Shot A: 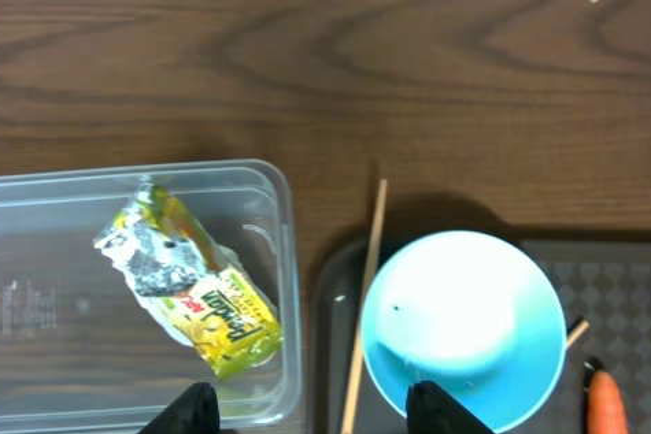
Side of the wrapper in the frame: left.
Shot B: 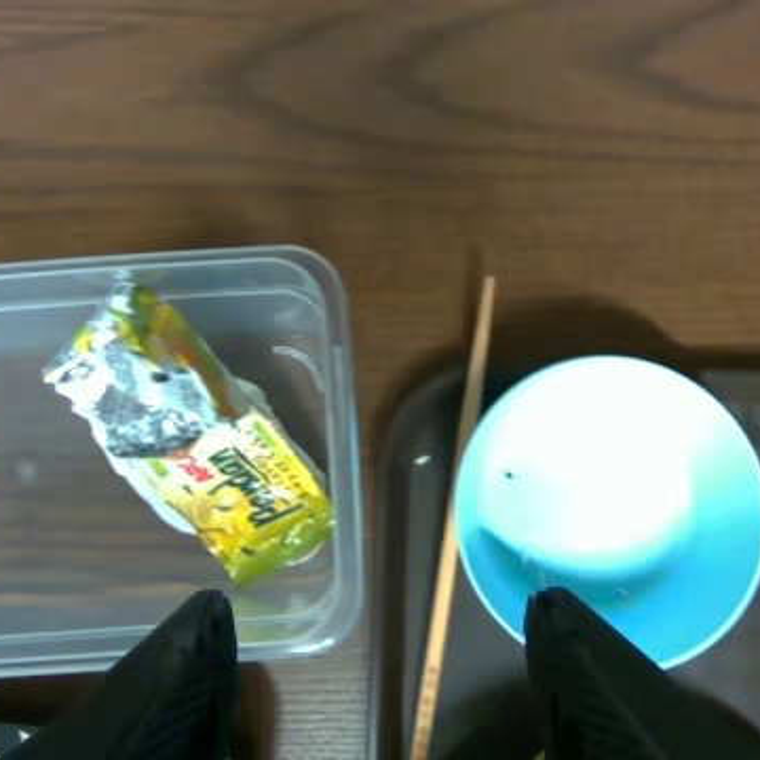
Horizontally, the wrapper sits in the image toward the left.
